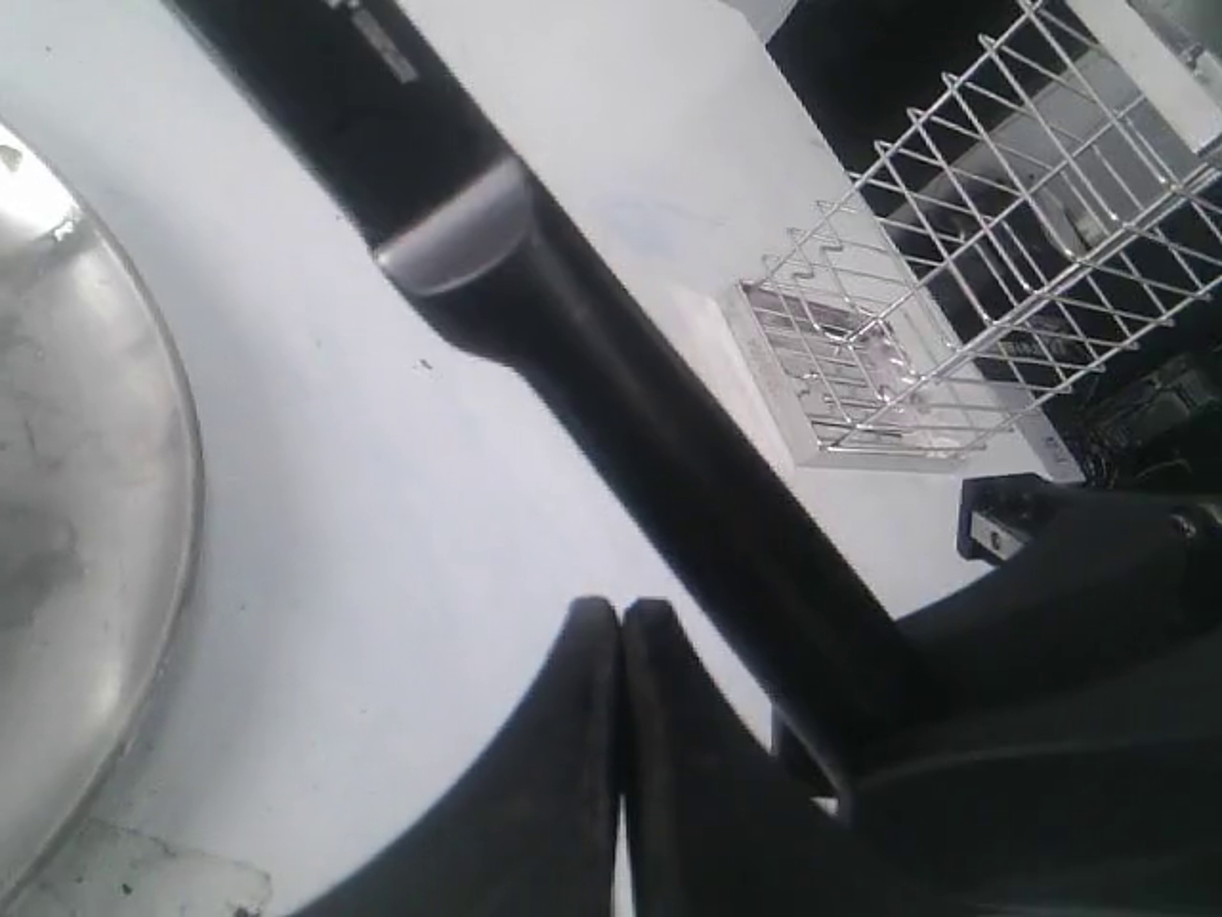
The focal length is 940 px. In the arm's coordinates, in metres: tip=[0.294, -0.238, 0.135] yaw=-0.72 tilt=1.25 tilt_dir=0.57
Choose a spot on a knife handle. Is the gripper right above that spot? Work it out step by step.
Knife handle: pixel (650, 459)
Going straight down, the gripper lands at: (621, 666)
Offset right in the image ≈ -0.016 m, after correcting for the viewing angle (in raw pixels, the point is right of the landing spot)
Offset up in the image ≈ 0.008 m
Image right, in the arm's axes = (cos(yaw), sin(yaw)) = (cos(-0.72), sin(-0.72)) = (0.752, -0.659)
Image up, in the arm's axes = (-sin(yaw), cos(yaw)) = (0.659, 0.752)
Move = offset right * image right + offset up * image up = -0.016 * (0.752, -0.659) + 0.008 * (0.659, 0.752) = (-0.007, 0.017) m
Goal = tip + move = (0.294, -0.238) + (-0.007, 0.017) = (0.287, -0.221) m
Length of the move = sqrt((-0.007)^2 + 0.017^2) = 0.018 m
Lined up (within 0.02 m)? 0.018 < 0.02, so yes
